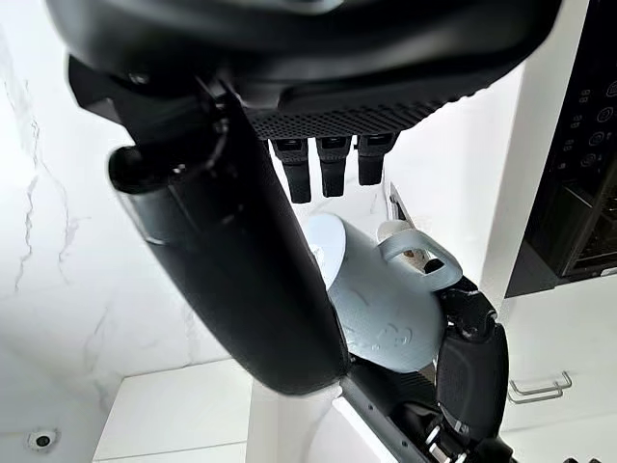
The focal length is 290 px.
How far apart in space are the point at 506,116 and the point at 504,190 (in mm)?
78

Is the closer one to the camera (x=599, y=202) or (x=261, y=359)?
(x=261, y=359)

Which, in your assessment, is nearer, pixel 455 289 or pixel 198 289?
pixel 198 289

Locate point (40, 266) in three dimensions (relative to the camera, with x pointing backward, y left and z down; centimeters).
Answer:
(-94.0, 87.3, 9.2)

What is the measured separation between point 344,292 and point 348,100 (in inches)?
4.20

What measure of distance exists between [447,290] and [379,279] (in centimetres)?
5.2

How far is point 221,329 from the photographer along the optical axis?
0.073 metres

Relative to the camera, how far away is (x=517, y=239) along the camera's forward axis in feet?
1.114

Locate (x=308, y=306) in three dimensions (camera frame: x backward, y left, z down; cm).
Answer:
(-7.4, 0.0, 1.7)

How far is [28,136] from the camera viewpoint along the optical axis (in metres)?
0.698

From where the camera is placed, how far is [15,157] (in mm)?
729

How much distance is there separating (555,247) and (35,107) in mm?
1046

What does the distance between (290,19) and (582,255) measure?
552 mm

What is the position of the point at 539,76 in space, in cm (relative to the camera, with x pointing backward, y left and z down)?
(-22.7, -18.0, -12.6)

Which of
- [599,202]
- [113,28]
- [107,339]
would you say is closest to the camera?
[113,28]

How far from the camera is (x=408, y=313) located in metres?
0.173

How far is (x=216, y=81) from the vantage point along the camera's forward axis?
0.054 m

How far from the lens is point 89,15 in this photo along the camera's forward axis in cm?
4.3

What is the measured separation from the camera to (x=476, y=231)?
35.8 cm

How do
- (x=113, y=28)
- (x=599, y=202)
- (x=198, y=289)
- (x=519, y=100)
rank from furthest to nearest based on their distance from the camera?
(x=599, y=202) → (x=519, y=100) → (x=198, y=289) → (x=113, y=28)

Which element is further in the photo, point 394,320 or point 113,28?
point 394,320

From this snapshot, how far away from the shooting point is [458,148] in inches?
13.81

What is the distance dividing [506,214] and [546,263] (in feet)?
0.594
